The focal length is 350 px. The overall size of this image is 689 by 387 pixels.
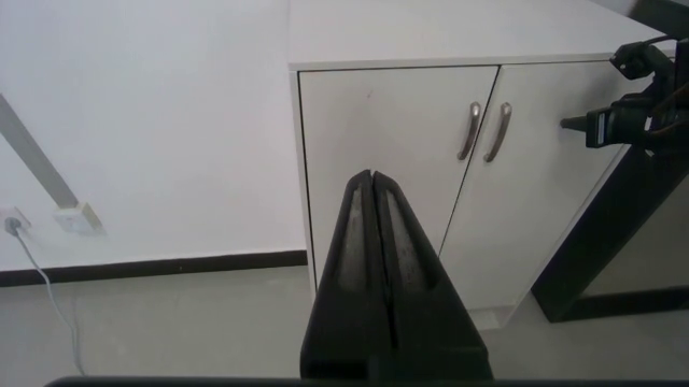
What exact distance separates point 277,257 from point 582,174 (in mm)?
766

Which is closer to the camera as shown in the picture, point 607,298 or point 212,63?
point 212,63

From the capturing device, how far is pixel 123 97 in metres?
0.658

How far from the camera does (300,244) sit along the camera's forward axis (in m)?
0.998

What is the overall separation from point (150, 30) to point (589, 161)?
741 millimetres

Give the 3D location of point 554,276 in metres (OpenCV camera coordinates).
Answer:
(0.541, 0.201, 0.907)

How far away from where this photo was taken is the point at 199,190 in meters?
0.831

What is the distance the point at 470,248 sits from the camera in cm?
66.3

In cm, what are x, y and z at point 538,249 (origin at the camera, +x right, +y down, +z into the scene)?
(38.2, 10.1, 69.5)

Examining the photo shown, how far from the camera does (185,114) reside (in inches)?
27.38

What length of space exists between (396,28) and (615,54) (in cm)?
24.8

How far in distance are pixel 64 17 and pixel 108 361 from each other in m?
0.772

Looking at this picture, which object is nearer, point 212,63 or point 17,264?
point 212,63

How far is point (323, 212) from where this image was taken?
20.86 inches

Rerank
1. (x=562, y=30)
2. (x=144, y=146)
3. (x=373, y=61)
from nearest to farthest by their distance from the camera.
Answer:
(x=373, y=61) → (x=562, y=30) → (x=144, y=146)

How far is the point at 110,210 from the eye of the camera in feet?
2.763

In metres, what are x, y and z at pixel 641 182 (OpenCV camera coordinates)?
(0.554, -0.032, 0.657)

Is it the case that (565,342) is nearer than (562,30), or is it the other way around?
(562,30)

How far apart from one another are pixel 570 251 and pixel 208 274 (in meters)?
0.960

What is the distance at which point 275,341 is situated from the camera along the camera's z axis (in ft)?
2.976

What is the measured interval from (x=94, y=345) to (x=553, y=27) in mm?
1180

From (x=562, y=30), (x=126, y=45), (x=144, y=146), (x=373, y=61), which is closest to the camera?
(x=373, y=61)

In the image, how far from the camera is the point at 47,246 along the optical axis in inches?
35.52
